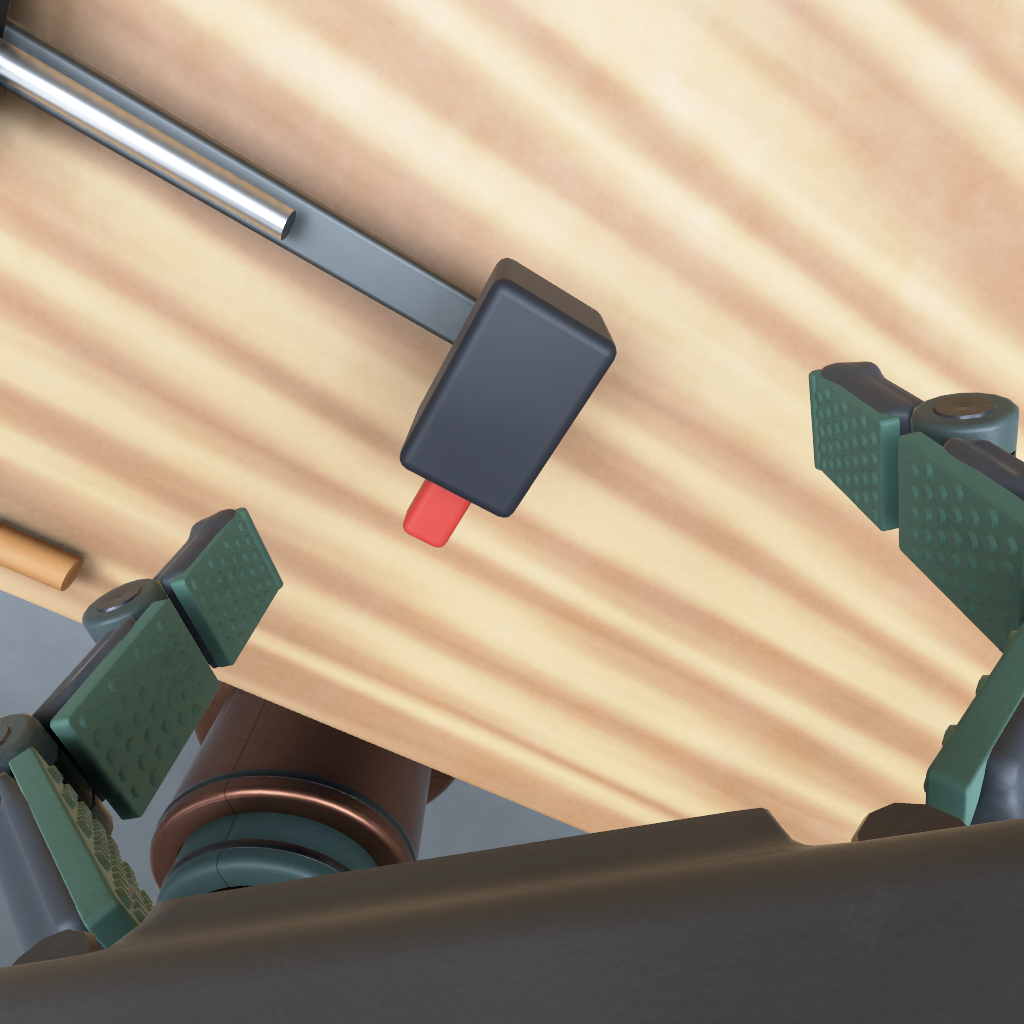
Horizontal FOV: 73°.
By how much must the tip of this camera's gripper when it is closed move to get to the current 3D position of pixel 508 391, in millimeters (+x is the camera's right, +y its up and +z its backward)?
(-4, 36, -73)

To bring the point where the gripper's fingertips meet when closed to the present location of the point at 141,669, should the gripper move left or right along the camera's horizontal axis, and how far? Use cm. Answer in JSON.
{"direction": "left", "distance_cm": 7.2}

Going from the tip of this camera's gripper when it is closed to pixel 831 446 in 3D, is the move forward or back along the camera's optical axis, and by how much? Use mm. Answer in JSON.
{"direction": "back", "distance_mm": 18}

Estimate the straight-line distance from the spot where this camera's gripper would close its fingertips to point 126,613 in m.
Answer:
0.09

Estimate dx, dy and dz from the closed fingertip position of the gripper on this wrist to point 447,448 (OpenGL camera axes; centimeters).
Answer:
(-2.7, 1.7, -8.4)

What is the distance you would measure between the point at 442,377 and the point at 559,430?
0.05m

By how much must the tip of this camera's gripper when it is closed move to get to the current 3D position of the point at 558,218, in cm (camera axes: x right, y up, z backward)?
(1.9, 13.2, -15.3)

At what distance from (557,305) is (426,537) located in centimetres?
10.6

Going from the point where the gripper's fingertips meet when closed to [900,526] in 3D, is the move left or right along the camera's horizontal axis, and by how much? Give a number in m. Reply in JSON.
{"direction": "right", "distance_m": 0.069}

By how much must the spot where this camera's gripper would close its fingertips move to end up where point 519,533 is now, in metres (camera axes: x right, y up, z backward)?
(0.002, -0.019, -0.232)

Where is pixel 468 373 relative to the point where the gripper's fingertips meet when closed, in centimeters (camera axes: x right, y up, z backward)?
(-1.8, 4.2, -7.1)

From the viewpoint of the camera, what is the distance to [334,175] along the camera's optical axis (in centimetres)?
31.6

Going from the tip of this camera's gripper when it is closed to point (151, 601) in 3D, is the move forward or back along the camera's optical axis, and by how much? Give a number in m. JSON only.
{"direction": "back", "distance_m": 0.030}

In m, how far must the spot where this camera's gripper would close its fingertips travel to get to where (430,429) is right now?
0.09

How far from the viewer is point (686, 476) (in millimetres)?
384

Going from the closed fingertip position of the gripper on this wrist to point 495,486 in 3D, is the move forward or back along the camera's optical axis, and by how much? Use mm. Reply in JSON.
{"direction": "forward", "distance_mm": 91}

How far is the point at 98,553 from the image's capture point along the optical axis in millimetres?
413

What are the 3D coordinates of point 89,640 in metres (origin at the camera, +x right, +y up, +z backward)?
(-0.848, -0.258, -1.379)

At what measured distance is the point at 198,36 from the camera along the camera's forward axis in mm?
292

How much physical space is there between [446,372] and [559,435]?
0.153 ft
